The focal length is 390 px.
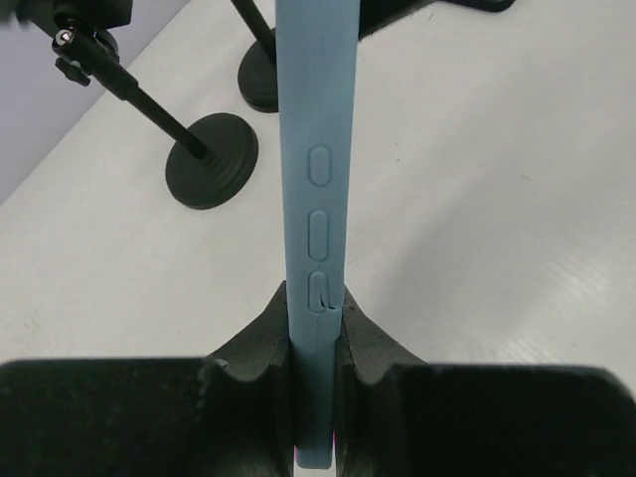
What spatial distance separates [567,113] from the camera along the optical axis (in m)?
0.29

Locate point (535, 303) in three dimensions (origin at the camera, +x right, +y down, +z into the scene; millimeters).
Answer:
(145, 40, 261)

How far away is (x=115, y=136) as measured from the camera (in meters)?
0.52

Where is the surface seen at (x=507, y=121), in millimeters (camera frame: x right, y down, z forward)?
(151, -99, 312)

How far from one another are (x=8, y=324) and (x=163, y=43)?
1.388 ft

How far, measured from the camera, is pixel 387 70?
37.8cm

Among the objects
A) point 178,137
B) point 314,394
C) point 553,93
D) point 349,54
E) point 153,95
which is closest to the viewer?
point 349,54

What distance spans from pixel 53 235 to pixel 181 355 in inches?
11.12

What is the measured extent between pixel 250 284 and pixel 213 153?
15.0 cm

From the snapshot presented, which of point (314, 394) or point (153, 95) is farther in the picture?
point (153, 95)

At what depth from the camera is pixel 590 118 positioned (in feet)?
0.94

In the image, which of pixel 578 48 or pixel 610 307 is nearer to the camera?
pixel 610 307

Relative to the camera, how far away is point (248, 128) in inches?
16.11

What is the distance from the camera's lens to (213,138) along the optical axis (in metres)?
0.41

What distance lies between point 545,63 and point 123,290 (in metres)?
0.45

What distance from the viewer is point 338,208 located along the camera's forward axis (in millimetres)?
70

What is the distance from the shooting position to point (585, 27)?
0.31 m

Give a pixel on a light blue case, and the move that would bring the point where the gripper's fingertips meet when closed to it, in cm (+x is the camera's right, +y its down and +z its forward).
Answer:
(318, 199), offset (0.1, -2.5, -8.1)
